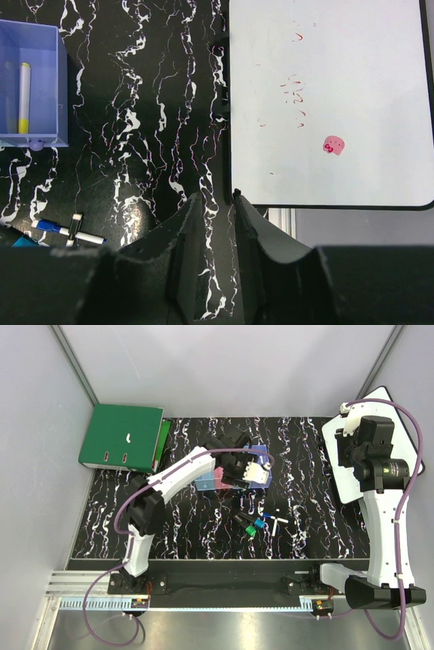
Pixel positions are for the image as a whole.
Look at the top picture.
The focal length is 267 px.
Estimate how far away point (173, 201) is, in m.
0.472
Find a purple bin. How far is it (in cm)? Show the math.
Location: (34, 81)
Edges: (34, 24), (34, 149)
Size in the image = 149 − 24 = 125 px
True size ≈ 18.3 cm
Distance = focal length × true size ÷ size in the image = 267 × 18.3 ÷ 125 = 39.1 cm
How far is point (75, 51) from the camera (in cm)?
45.6
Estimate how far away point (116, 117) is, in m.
0.463
